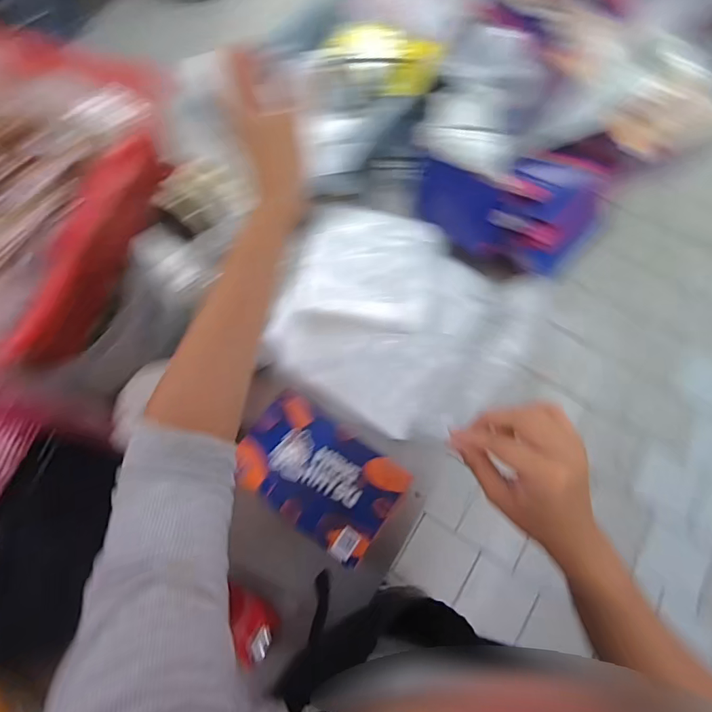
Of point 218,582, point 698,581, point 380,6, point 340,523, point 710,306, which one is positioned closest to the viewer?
point 218,582

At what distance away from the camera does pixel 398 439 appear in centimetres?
62.4

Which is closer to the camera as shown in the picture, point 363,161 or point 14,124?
point 14,124

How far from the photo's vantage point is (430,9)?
81.2 centimetres

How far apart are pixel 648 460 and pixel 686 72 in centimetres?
126.1

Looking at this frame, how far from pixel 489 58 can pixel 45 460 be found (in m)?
0.841

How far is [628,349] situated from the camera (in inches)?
61.17

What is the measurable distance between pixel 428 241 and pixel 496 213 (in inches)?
4.44

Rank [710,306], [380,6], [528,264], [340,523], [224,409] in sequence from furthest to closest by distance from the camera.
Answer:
[710,306] > [380,6] > [528,264] > [340,523] > [224,409]

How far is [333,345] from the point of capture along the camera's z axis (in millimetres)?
650

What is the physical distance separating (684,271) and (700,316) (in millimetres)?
166

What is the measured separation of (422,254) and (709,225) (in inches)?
54.67

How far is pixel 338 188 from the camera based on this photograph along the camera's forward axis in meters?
0.716

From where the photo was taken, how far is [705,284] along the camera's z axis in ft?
5.005

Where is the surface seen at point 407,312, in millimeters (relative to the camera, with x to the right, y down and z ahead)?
(79, -67, 670)

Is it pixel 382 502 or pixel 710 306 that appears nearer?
pixel 382 502

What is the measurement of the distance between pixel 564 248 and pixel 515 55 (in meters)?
0.308

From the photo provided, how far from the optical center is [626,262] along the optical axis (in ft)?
5.126

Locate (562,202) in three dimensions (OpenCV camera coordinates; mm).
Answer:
(312, -232, 660)

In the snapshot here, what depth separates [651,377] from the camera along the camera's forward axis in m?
1.543

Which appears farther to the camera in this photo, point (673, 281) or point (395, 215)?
point (673, 281)

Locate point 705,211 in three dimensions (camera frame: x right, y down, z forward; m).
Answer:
(1.195, -0.495, 1.491)

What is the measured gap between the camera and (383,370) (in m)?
0.637
